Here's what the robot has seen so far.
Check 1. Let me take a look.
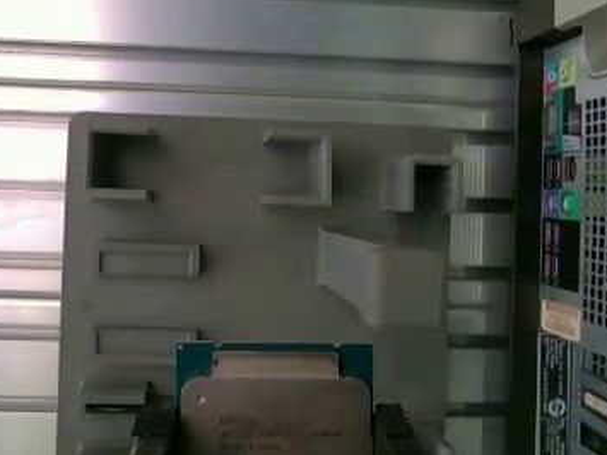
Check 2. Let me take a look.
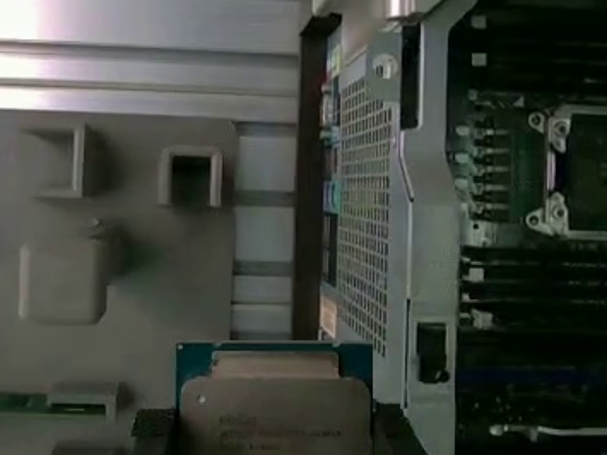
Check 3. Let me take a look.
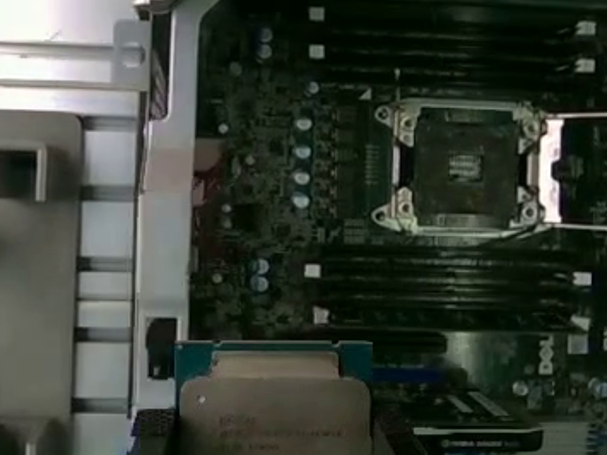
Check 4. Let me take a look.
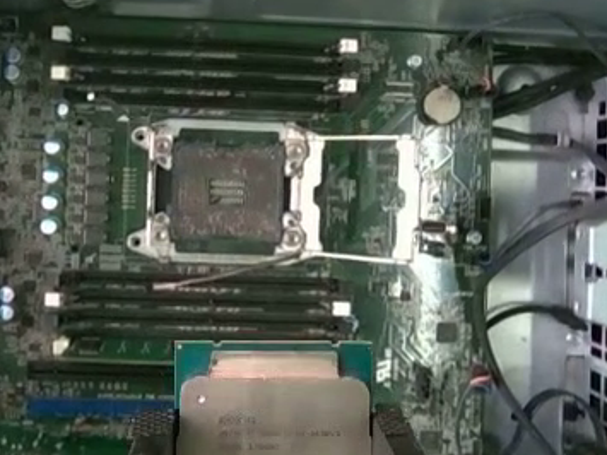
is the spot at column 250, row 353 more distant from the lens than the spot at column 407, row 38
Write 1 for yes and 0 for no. 0
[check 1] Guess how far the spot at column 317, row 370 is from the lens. It's roughly 158 mm from the lens.
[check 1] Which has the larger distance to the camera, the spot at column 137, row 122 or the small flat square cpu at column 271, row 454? I think the spot at column 137, row 122.
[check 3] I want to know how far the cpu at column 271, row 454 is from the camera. 154 mm from the camera.
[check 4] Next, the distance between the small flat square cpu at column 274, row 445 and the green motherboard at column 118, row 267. My estimate is 220 mm.
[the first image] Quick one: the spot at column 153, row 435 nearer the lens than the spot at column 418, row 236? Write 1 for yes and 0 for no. 1
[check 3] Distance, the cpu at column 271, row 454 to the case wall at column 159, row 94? ~127 mm
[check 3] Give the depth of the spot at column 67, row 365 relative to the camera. 371 mm.
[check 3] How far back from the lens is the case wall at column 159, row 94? I'd say 226 mm.
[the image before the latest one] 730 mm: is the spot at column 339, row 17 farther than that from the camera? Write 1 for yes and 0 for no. 0
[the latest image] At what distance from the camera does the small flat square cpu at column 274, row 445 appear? Roughly 154 mm from the viewpoint.
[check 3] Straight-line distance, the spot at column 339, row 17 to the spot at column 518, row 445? roughly 228 mm
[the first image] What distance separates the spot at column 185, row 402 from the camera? 151 mm or so.
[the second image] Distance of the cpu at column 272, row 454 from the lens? Its depth is about 153 mm.
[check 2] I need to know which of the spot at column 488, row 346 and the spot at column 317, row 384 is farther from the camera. The spot at column 488, row 346 is deeper.
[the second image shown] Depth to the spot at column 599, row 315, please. The spot at column 599, row 315 sits about 402 mm away.
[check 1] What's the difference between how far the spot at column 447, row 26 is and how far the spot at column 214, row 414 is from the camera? Depth difference is 251 mm.
